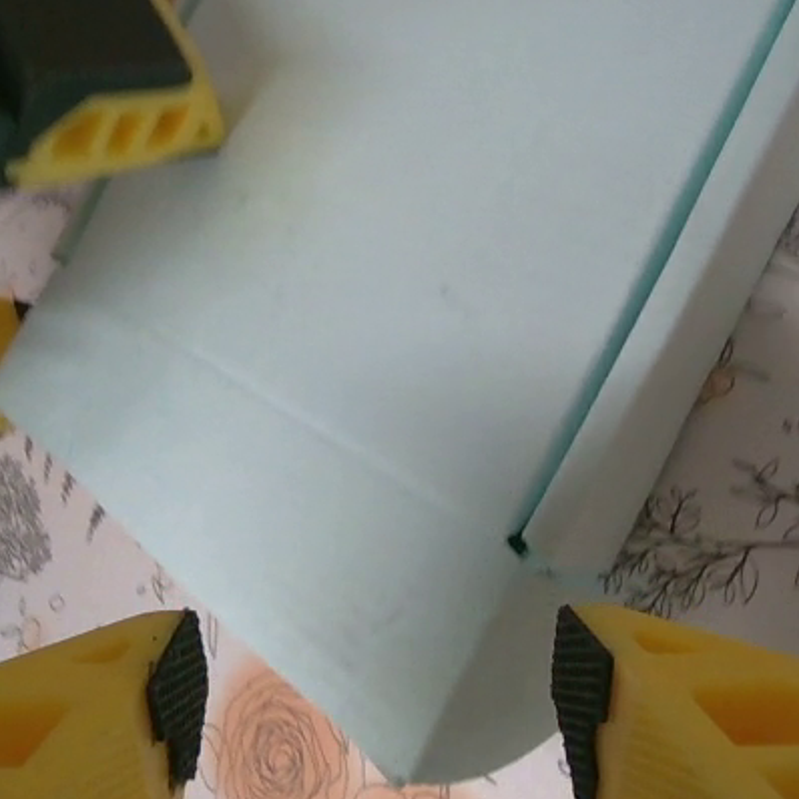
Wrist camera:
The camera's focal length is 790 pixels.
From the fingertips, the distance to the teal box near <376, 356> comes to 55mm.
